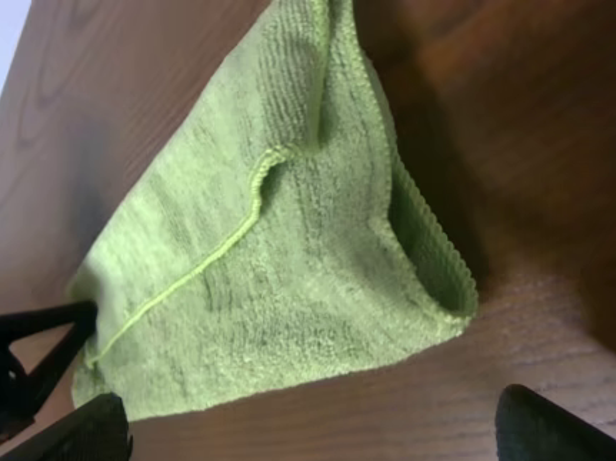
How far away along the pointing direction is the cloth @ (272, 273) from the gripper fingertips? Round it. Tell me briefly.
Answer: That'd be 3 inches.
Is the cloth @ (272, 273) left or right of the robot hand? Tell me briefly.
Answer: Left, no doubt.
